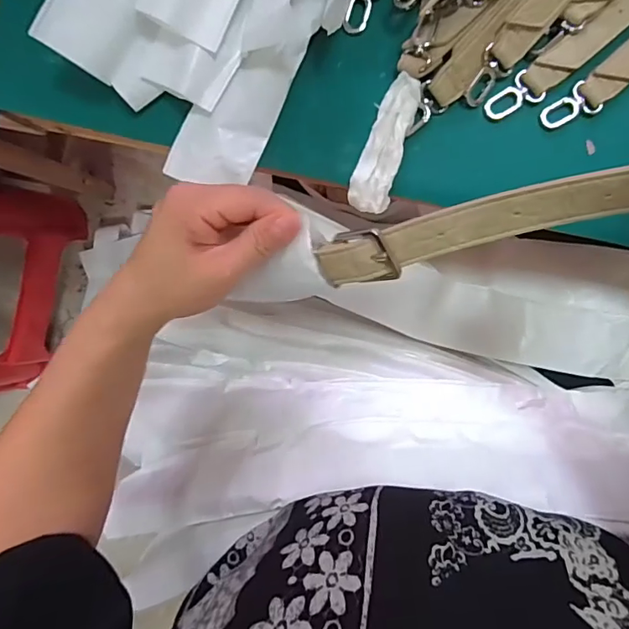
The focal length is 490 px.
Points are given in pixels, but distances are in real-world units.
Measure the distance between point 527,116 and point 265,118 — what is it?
18.9 centimetres

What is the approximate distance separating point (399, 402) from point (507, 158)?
0.20 m

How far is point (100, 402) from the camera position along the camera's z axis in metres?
0.31

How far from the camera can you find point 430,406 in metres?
0.37

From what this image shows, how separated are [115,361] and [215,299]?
0.07 meters

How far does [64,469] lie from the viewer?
0.32m

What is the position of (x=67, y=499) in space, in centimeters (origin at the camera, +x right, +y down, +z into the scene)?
(-14.6, 10.8, 32.3)

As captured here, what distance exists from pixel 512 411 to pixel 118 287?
0.953ft

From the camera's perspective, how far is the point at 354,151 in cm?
33.8

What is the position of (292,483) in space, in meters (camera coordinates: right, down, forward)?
(-0.013, 0.110, 0.344)

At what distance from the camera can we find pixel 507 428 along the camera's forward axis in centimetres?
36.1

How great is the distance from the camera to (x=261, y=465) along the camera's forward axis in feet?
1.20

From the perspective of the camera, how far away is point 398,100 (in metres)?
0.32

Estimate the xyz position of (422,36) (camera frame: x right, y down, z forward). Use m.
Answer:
(0.075, -0.194, 0.316)

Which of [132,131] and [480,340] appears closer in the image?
[132,131]

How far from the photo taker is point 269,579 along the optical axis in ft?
0.78

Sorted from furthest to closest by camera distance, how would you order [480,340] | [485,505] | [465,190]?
[480,340] > [465,190] > [485,505]

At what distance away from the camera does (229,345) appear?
461 mm

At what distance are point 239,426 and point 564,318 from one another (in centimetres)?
30.4

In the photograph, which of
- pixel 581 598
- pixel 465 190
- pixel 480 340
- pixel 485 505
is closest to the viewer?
pixel 581 598

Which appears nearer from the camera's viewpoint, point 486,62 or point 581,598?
point 581,598

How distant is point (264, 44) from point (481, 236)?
0.20m

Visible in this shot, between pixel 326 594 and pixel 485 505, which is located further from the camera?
pixel 485 505
